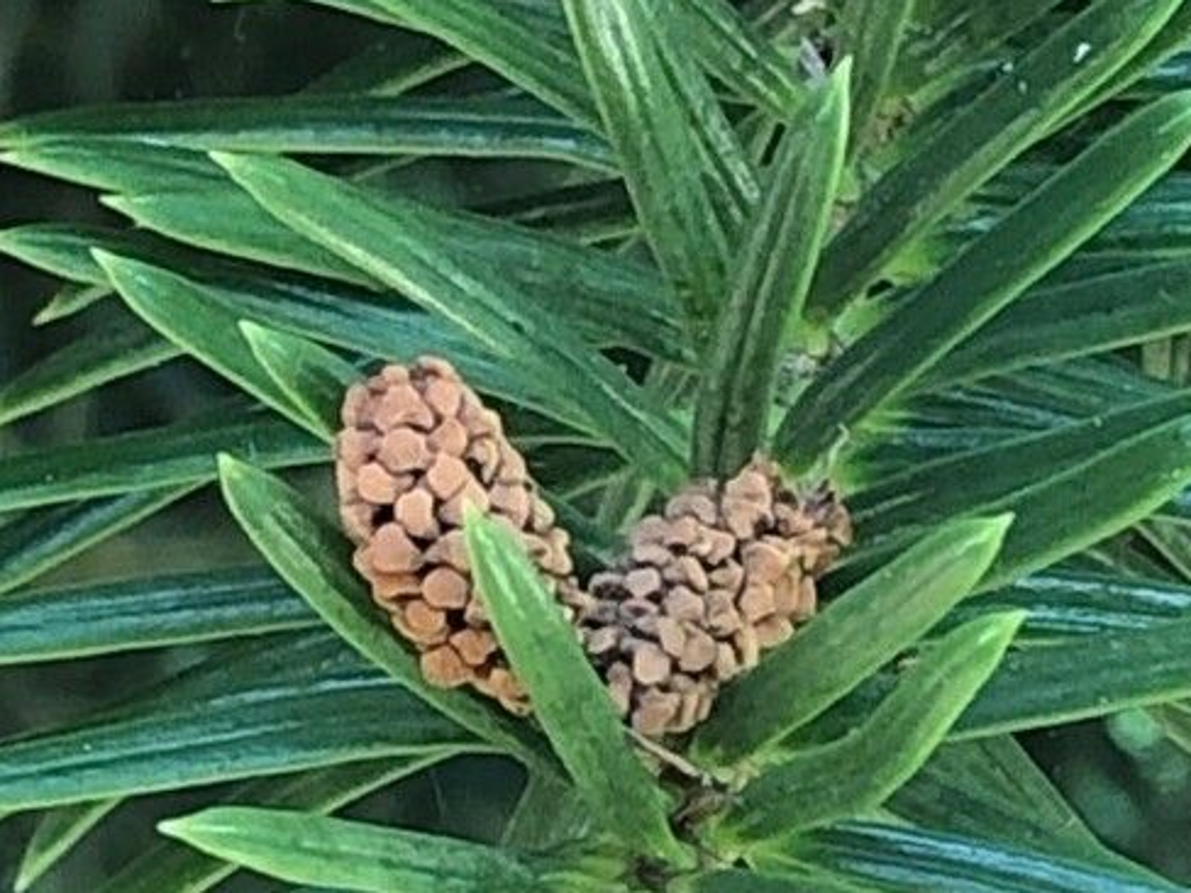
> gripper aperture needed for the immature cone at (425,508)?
0.9 cm.
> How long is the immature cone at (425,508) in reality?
1.8 cm.
